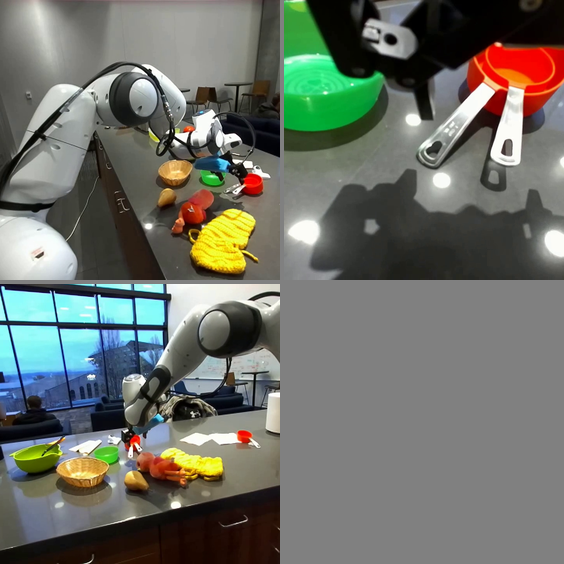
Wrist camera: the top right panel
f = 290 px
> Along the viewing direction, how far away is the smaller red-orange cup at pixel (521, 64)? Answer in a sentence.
I'd say 0.299 metres.
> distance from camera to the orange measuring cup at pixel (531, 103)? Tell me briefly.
Looks like 0.259 metres.
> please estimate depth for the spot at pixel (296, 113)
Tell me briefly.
Looks like 0.217 metres.
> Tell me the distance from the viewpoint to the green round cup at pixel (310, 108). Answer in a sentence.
The depth is 0.211 metres.
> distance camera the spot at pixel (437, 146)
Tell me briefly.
Around 0.238 metres.
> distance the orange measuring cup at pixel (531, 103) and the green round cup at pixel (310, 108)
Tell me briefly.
About 0.187 metres apart.
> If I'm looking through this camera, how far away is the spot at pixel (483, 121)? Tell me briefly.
0.276 metres or so.
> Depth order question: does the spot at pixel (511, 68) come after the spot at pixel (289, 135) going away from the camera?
Yes
